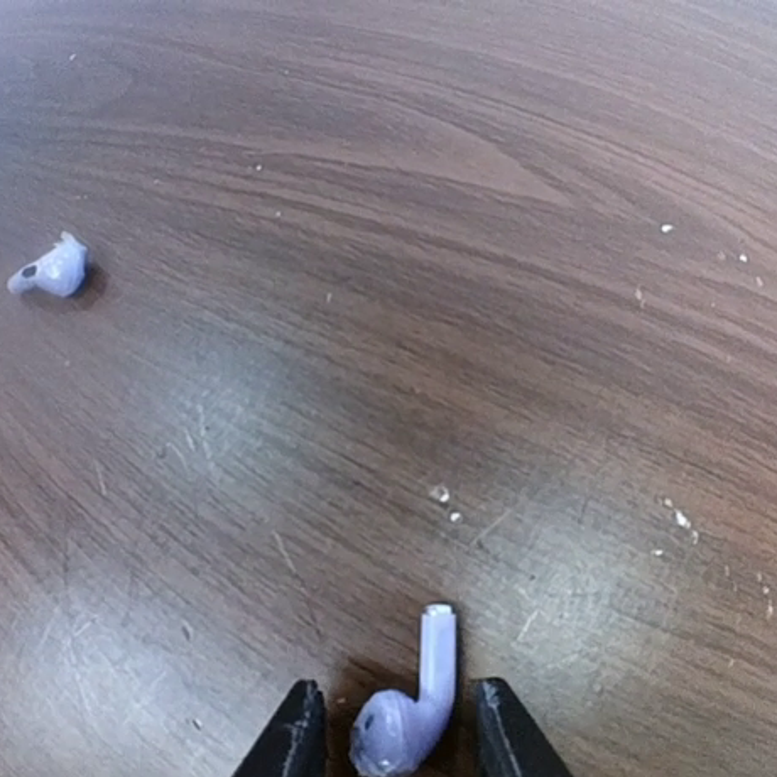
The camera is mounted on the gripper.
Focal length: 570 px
- Distance between end-effector fingertips and the small lavender earbud @ (399, 730), in m?
= 0.006
